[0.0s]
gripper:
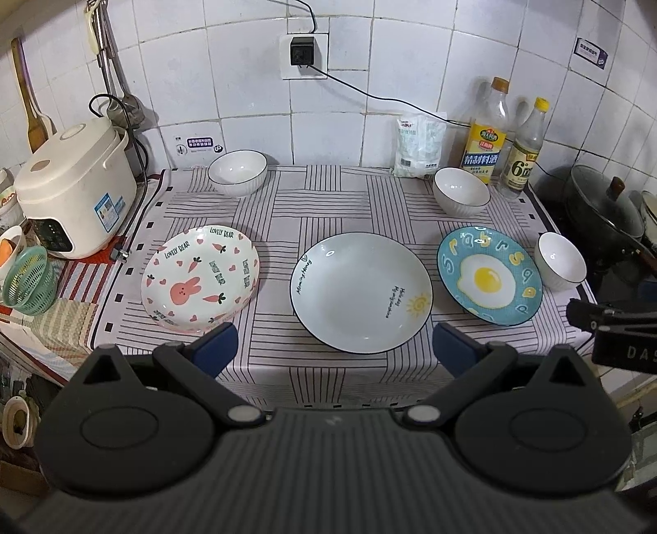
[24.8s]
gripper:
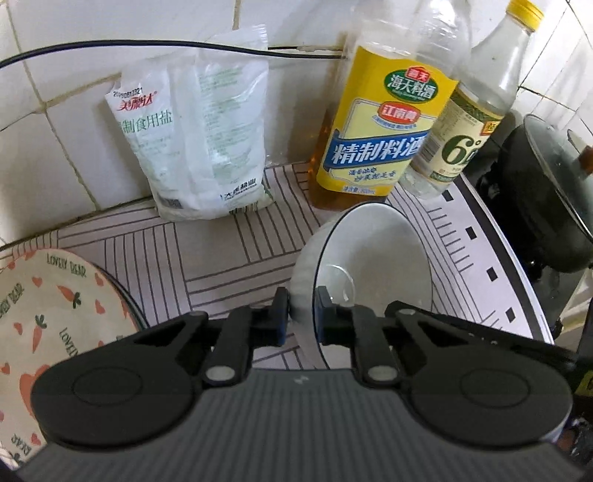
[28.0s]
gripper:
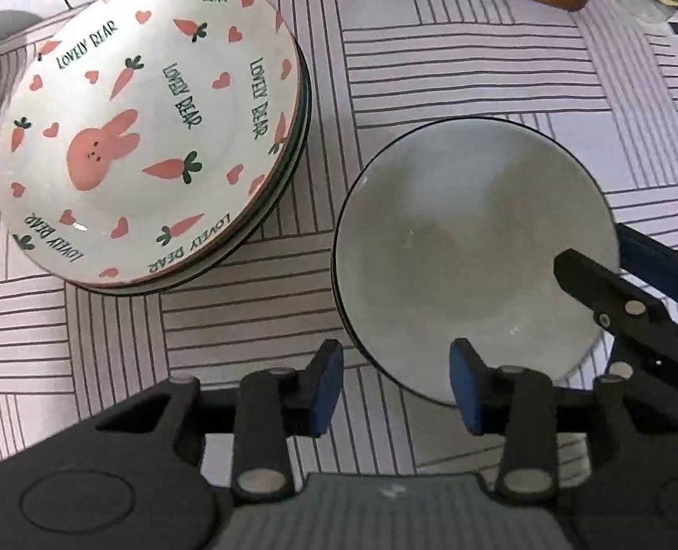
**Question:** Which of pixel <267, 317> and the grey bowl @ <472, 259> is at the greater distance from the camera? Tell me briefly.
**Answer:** Pixel <267, 317> is farther.

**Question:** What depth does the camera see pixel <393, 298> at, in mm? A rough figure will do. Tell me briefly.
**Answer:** Estimated at 178 mm.

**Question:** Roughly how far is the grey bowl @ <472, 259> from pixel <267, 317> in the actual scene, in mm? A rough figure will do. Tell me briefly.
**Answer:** The distance is about 120 mm.

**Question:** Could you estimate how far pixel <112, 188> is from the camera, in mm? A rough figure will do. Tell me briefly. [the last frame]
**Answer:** 235 mm.

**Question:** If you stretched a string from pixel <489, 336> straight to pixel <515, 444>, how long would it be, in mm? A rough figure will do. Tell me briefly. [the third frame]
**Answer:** Looks like 104 mm.

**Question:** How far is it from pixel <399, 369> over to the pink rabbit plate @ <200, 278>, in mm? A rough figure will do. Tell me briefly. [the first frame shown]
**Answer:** My estimate is 328 mm.

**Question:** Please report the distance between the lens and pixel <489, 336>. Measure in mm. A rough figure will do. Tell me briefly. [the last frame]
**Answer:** Roughly 168 mm from the viewpoint.

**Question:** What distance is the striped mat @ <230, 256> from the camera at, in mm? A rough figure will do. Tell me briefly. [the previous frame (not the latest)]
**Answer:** The striped mat @ <230, 256> sits about 225 mm away.

